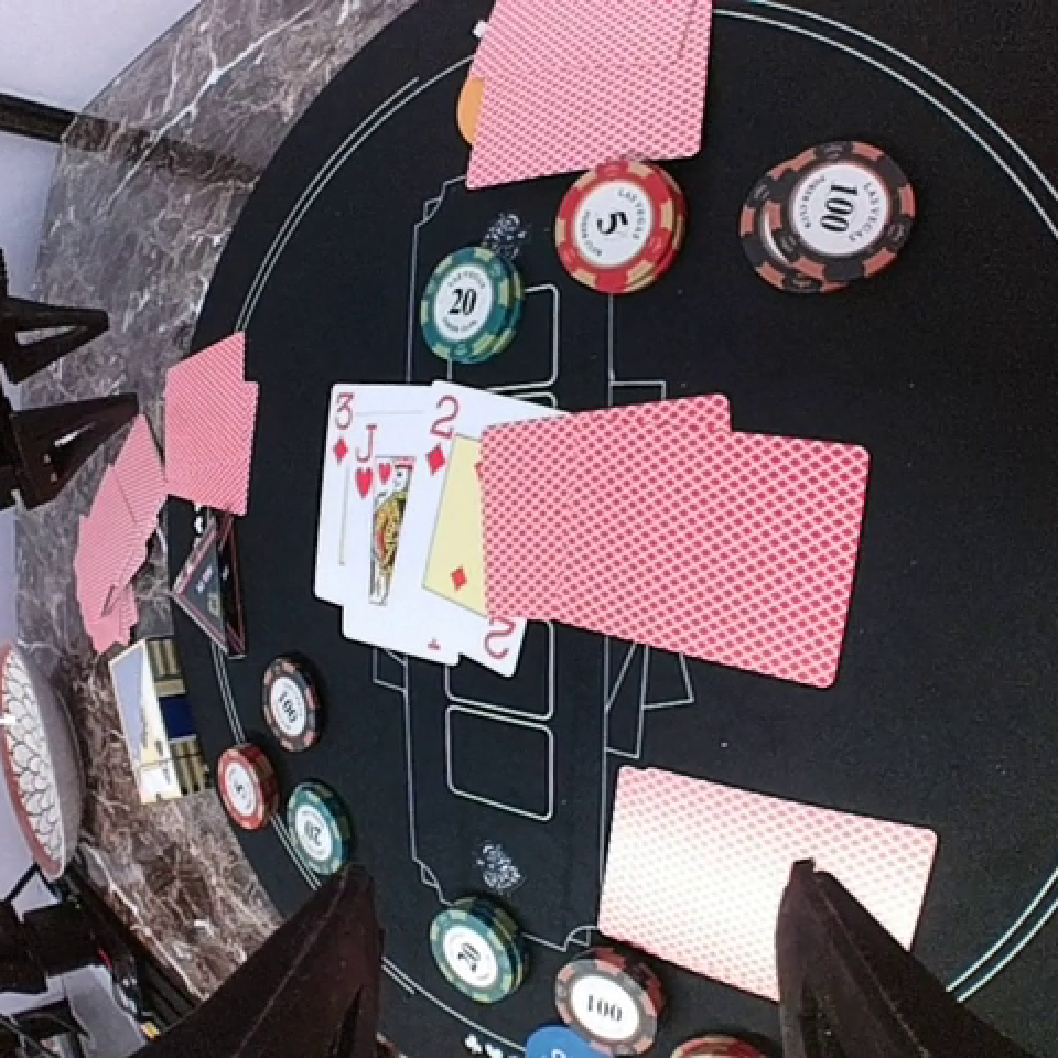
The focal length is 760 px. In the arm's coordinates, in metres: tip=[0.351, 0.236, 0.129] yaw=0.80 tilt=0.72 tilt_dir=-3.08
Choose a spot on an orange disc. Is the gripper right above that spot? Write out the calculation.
Orange disc: pixel (470, 106)
Going straight down, the gripper lands at: (815, 728)
Gap right in the image: about -0.114 m
Gap up in the image: about 0.210 m
Image right, in the arm's axes = (cos(yaw), sin(yaw)) = (cos(0.80), sin(0.80)) = (0.697, 0.717)
Image up, in the arm's axes = (-sin(yaw), cos(yaw)) = (-0.717, 0.697)
Move = gap right * image right + gap up * image up = -0.114 * (0.697, 0.717) + 0.210 * (-0.717, 0.697) = (-0.230, 0.065) m
Target = tip + move = (0.351, 0.236) + (-0.230, 0.065) = (0.121, 0.301) m
Distance to move = sqrt((-0.230)^2 + 0.065^2) = 0.239 m
Lined up (within 0.02 m)? 0.239 >= 0.02, so no
